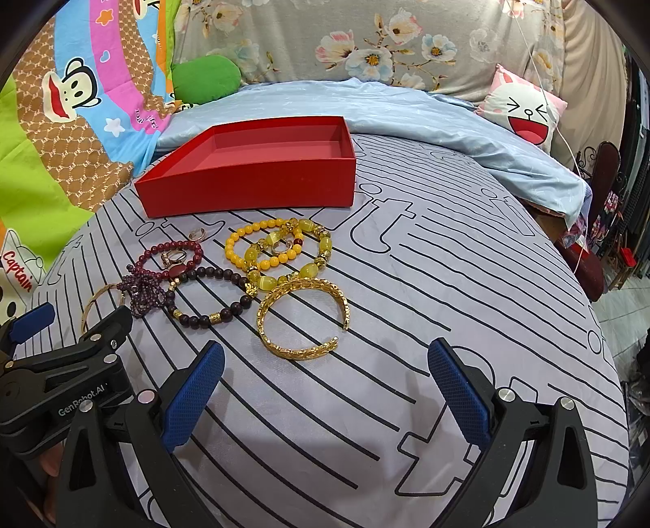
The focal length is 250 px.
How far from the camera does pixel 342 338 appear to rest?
0.477ft

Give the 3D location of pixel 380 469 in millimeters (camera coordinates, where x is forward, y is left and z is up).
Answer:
(91, -25, -93)

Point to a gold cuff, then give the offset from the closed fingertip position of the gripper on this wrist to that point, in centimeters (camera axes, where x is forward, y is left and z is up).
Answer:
(303, 319), offset (2.6, 1.6, 0.8)

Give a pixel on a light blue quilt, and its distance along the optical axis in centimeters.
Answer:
[386,114], 47.9 centimeters

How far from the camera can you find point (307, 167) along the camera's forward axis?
0.21 meters

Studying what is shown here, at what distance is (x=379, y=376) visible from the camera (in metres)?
0.13

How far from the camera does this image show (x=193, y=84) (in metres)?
0.70

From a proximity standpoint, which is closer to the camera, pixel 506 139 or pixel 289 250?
pixel 289 250

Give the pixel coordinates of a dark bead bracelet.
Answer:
[211,297]

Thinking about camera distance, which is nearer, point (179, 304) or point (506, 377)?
point (506, 377)

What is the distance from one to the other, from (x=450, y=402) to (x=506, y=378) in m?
0.07

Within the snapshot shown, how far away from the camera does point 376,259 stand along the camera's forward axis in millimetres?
191

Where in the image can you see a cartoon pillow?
(524,110)

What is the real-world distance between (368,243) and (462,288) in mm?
84

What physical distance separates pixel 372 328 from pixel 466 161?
0.40 meters

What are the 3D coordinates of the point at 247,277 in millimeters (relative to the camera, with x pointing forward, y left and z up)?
(172, 56, -3)

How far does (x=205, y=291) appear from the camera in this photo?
0.17 metres

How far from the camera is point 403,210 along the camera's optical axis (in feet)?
0.78

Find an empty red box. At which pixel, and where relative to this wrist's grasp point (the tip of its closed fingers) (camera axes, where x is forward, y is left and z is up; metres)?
[252,191], offset (0.094, 0.071, 0.114)

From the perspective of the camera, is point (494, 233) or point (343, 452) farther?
point (494, 233)

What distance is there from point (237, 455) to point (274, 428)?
0.03m

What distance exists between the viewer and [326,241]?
19.7 centimetres
